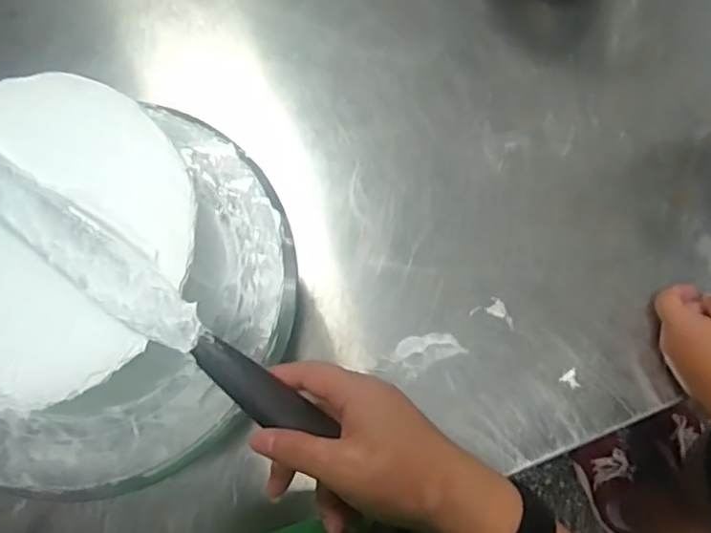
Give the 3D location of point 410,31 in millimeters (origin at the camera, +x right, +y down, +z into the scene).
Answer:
(59, -252, 689)

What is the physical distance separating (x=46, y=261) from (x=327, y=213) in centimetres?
30.5

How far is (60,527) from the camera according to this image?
549 mm

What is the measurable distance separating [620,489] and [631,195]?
0.758 m

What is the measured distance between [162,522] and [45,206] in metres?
0.312

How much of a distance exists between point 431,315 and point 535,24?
1.164ft

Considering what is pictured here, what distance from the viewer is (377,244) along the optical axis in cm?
61.9

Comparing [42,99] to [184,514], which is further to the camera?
[184,514]

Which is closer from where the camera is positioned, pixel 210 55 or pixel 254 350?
pixel 254 350

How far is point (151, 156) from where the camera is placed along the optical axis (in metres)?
0.387

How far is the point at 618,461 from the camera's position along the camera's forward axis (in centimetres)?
120.1

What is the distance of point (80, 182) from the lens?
384 mm

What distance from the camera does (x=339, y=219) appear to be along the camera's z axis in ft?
2.056

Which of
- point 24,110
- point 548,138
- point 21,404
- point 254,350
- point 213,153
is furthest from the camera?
point 548,138

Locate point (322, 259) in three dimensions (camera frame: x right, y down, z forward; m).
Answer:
(-0.031, -0.007, 0.615)

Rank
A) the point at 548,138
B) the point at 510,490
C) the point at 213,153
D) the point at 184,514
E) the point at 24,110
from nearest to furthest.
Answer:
the point at 510,490 → the point at 24,110 → the point at 213,153 → the point at 184,514 → the point at 548,138

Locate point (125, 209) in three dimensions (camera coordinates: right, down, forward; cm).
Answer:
(-13.4, -3.3, 37.8)

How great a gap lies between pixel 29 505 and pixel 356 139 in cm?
44.6

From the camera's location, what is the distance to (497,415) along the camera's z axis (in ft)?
1.867

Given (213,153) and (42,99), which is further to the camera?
(213,153)

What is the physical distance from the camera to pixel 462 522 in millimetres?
304

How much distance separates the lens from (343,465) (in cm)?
31.2

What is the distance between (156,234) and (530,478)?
1.112 m
